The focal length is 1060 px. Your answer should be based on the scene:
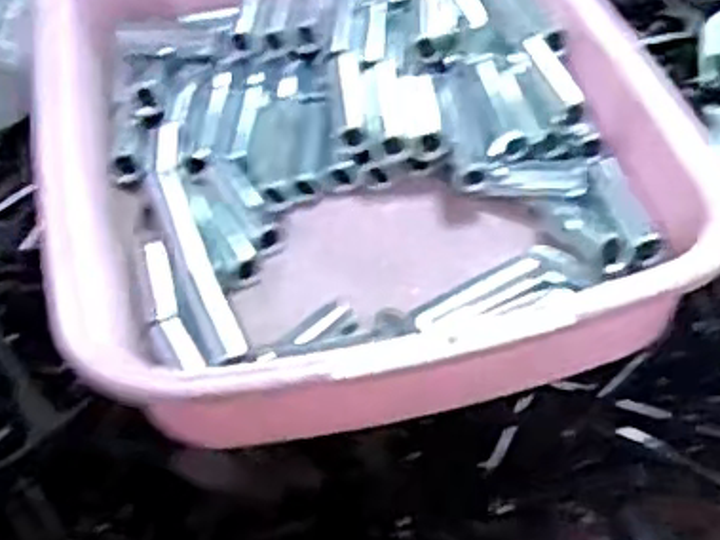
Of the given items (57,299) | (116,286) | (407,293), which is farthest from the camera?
(407,293)

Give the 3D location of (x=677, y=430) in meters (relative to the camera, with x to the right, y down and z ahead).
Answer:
(0.149, 0.075, 0.489)

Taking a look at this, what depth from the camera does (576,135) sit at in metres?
0.451

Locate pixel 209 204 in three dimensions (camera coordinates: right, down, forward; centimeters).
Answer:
(-6.3, -2.8, 45.5)

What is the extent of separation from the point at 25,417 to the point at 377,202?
182mm

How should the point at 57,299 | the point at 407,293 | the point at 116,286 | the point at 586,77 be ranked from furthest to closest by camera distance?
the point at 586,77 → the point at 407,293 → the point at 116,286 → the point at 57,299

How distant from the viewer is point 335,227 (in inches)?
17.92

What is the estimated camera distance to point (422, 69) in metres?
0.483

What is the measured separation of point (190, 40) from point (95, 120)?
0.083 m

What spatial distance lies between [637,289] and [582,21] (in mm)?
170

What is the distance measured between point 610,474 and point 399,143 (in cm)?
18.1

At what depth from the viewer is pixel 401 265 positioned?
0.437m

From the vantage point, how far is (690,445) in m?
0.486

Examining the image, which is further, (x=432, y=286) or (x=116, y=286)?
(x=432, y=286)

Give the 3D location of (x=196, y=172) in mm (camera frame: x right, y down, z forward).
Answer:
(-70, -42, 464)

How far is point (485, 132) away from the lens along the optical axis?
44.9 cm

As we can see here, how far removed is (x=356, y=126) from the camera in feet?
1.499

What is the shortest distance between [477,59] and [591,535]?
0.222m

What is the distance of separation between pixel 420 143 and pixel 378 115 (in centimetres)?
2.5

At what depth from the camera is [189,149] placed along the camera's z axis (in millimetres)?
485

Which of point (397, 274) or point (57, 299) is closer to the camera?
point (57, 299)

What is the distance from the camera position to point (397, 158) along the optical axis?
45.4cm

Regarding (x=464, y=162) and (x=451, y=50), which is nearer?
(x=464, y=162)
